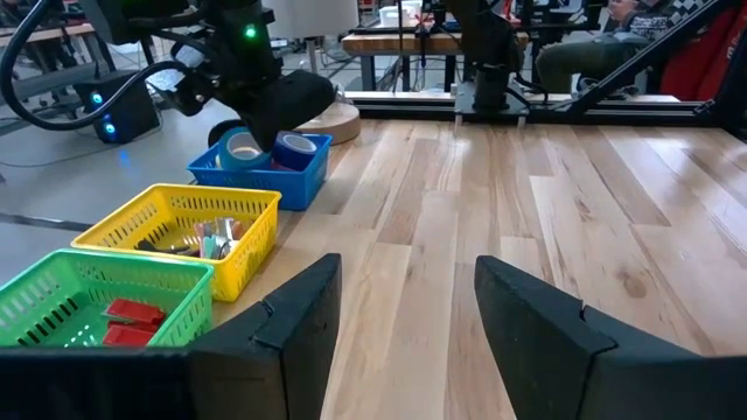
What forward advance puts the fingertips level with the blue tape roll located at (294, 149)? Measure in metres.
About 0.37 metres, forward only.
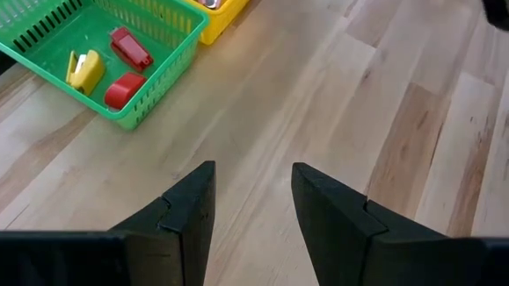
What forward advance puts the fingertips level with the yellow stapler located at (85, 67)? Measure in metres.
About 0.14 metres, forward only.
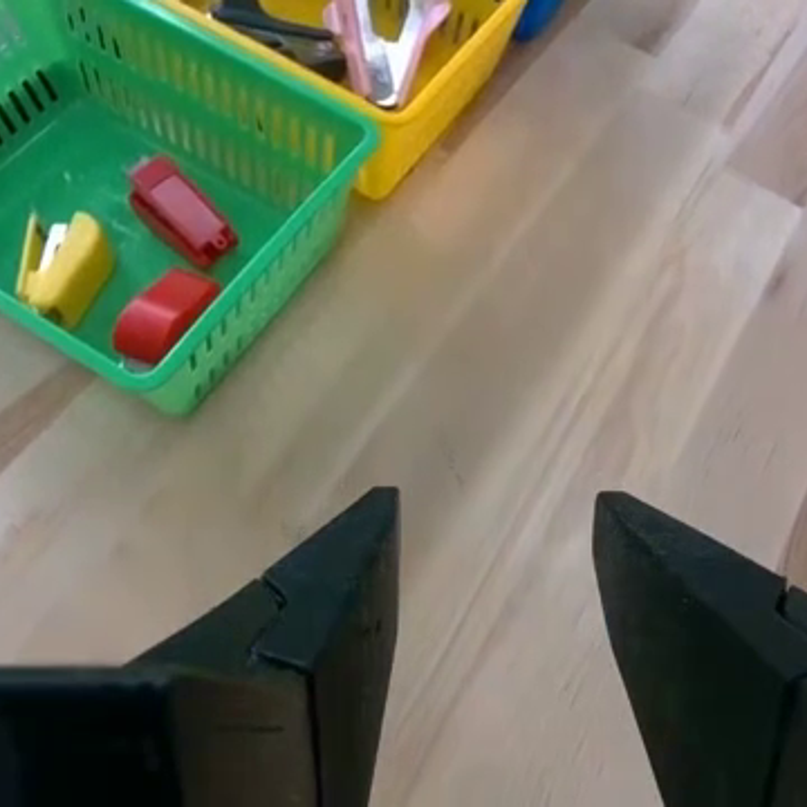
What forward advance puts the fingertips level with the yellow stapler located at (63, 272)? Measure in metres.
About 0.14 metres, forward only.
